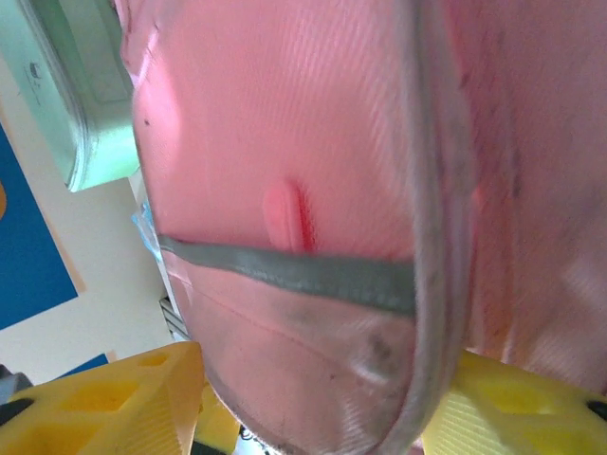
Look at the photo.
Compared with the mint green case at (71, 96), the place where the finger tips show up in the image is lower.
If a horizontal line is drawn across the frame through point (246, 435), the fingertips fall above it.
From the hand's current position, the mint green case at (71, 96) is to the left.
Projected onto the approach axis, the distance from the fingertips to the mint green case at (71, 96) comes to 31.4 cm.
